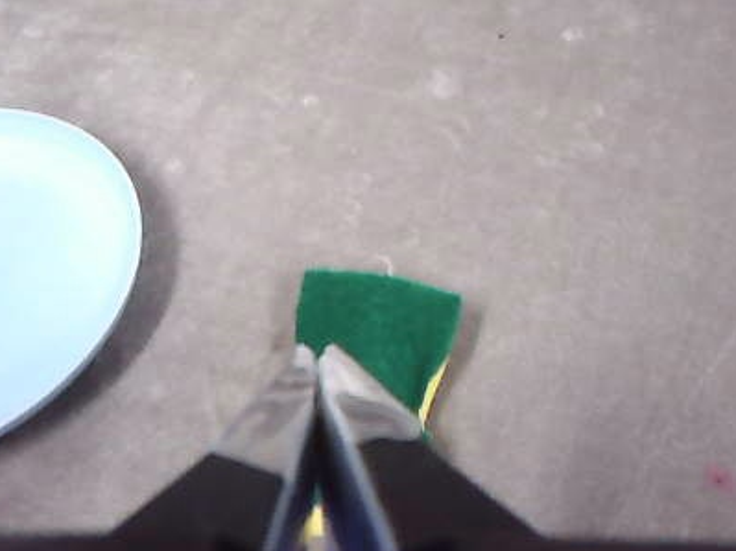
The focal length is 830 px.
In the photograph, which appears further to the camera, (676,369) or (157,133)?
(157,133)

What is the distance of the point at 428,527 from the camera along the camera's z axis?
0.271 feet

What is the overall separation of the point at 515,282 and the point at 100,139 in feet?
0.777

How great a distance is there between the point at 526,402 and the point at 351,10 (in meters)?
0.278

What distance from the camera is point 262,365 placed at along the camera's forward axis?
14.45 inches

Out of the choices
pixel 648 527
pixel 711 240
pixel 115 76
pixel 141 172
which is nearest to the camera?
pixel 648 527

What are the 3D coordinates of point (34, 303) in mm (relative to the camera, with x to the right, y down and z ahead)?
(-154, 13, 379)

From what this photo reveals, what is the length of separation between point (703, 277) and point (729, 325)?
1.01 inches

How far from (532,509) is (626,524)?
3.4cm

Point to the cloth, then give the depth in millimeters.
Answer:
(379, 325), 336 millimeters

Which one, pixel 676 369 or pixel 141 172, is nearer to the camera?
pixel 676 369

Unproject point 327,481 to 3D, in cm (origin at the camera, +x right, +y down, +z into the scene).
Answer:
(-0.6, 2.8, 11.5)

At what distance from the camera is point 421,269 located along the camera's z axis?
39.5 centimetres

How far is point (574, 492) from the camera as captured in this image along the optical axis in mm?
334

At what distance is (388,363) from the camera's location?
1.079ft

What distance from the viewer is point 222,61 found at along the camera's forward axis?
484 mm

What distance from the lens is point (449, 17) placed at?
50.4cm

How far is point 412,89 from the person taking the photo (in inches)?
18.38
